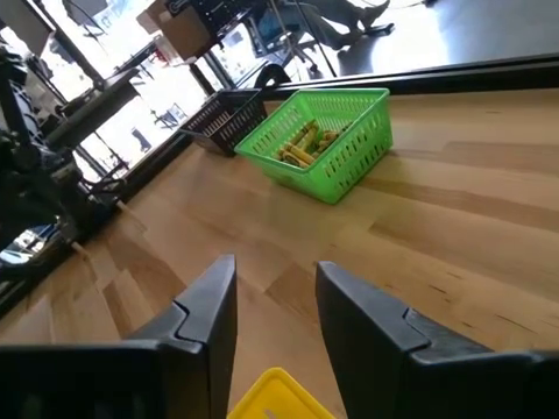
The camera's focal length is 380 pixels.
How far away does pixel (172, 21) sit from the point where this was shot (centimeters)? About 215.2 cm.
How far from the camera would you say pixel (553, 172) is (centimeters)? About 26.5 cm.
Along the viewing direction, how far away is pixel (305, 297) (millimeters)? About 299 mm.
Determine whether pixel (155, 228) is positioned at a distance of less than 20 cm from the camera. Nope.
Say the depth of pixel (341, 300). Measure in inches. About 3.4 in.
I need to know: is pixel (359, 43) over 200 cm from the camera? Yep.
